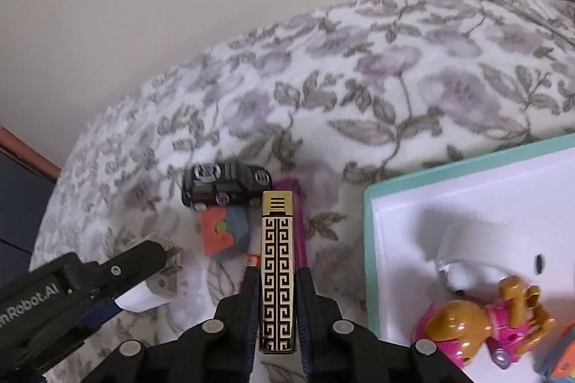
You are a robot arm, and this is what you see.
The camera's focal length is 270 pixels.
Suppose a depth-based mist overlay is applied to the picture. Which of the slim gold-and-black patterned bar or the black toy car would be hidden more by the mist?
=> The black toy car
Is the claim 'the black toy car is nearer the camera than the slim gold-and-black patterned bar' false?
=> Yes
